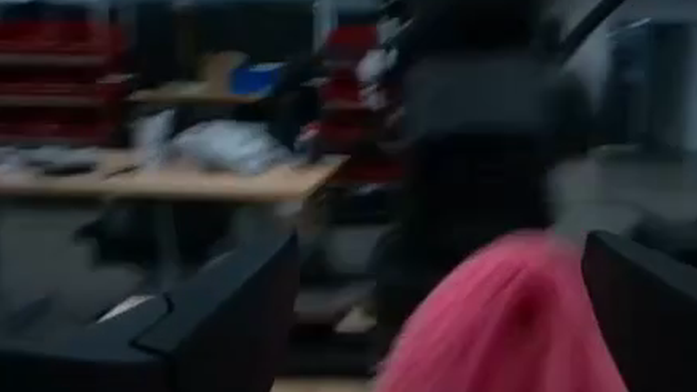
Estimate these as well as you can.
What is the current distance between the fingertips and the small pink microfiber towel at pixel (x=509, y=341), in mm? 29 mm.
